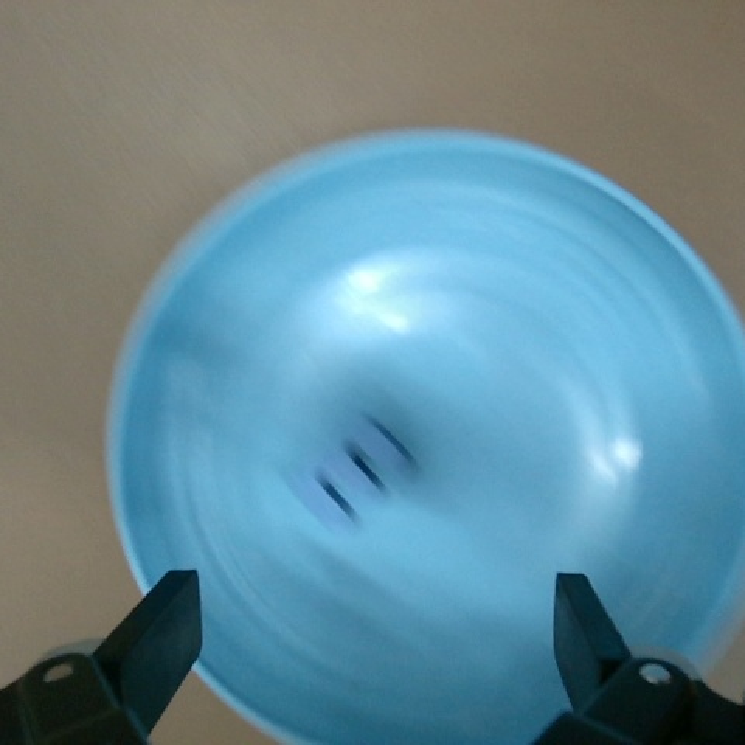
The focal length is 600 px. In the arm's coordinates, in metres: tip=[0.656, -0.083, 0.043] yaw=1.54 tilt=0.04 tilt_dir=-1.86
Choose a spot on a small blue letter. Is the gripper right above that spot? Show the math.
Small blue letter: at (359, 467)
Going straight down, the gripper lands at: (389, 553)
Offset right in the image ≈ -0.009 m
Offset up in the image ≈ 0.031 m
Image right, in the arm's axes = (cos(yaw), sin(yaw)) = (cos(1.54), sin(1.54)) = (0.031, 1.000)
Image up, in the arm's axes = (-sin(yaw), cos(yaw)) = (-1.000, 0.031)
Move = offset right × image right + offset up × image up = -0.009 × (0.031, 1.000) + 0.031 × (-1.000, 0.031) = (-0.031, -0.008) m
Target = tip + move = (0.656, -0.083) + (-0.031, -0.008) = (0.625, -0.091) m
Length of the move = √((-0.031)² + (-0.008)²) = 0.032 m
Lined up (within 0.02 m)? 0.032 ≥ 0.02, so no
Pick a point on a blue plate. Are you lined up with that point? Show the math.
Blue plate: at (612, 311)
Going straight down, the gripper lands at: (389, 553)
Offset right in the image ≈ 0.072 m
Offset up in the image ≈ 0.080 m
Image right, in the arm's axes = (cos(yaw), sin(yaw)) = (cos(1.54), sin(1.54)) = (0.031, 1.000)
Image up, in the arm's axes = (-sin(yaw), cos(yaw)) = (-1.000, 0.031)
Move = offset right × image right + offset up × image up = 0.072 × (0.031, 1.000) + 0.080 × (-1.000, 0.031) = (-0.078, 0.074) m
Target = tip + move = (0.656, -0.083) + (-0.078, 0.074) = (0.578, -0.009) m
Length of the move = √((-0.078)² + 0.074²) = 0.108 m
Lined up (within 0.02 m)? 0.108 ≥ 0.02, so no
